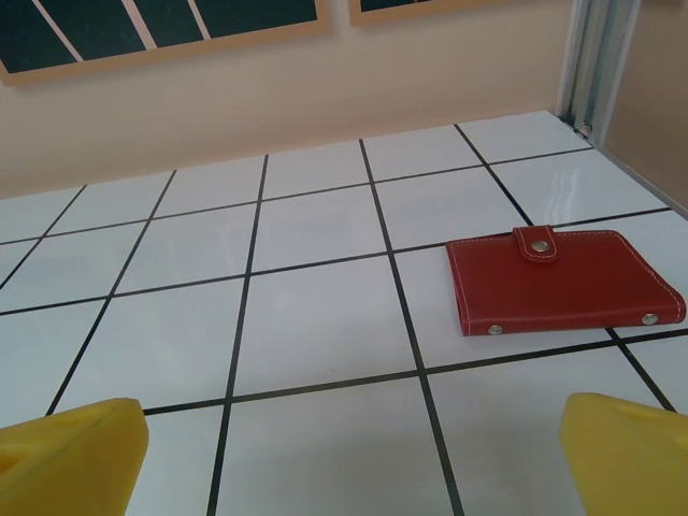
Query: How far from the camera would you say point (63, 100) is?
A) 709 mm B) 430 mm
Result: B
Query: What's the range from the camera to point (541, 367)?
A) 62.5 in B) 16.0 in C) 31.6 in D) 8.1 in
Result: D
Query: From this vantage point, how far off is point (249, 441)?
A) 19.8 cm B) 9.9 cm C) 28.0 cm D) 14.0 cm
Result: A
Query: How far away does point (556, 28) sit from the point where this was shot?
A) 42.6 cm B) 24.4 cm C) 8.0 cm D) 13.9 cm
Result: A
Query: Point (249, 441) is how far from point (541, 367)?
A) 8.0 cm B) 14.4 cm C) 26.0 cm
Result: B
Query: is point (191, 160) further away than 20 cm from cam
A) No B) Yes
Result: B
